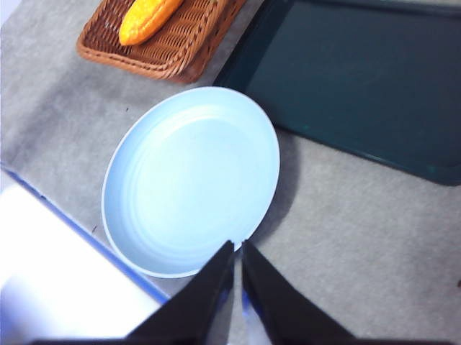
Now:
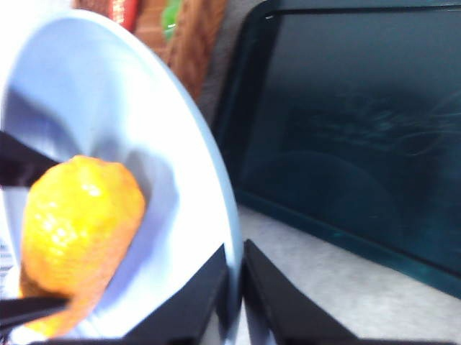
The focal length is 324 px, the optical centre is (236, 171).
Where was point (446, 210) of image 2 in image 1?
[373, 114]
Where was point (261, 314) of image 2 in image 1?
on the gripper
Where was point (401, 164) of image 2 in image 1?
[352, 89]
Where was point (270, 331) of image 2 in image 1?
on the gripper
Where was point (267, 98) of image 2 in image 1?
[272, 47]
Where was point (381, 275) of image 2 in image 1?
[328, 152]
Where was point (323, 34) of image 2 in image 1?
[318, 14]
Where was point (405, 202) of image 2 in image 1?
[351, 109]
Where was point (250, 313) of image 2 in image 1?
on the gripper
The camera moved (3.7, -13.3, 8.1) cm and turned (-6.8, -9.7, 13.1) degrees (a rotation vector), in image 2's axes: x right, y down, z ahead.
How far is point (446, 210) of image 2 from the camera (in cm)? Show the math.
Match in image 1: (373, 114)
Lens distortion: small
Without the rotation = (373, 114) rotated by (6.8, 9.7, -13.1) degrees = (425, 26)
Disparity in y = 26 - 210 = -184 px
Pixels from centre = 26 - 171 = -145 px
Depth = (focal length × move down - pixels from centre × move ahead) / disparity = (324 × (-13.3) - (-145) × 8.1) / (-184) = (-4309.2 - (-1174.5)) / (-184) = -3134.7 / (-184) = 17.0 cm
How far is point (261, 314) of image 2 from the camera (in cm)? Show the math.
Match in image 1: it moves with the camera, so can't triangulate
Estimated depth ≈ 8.1 cm
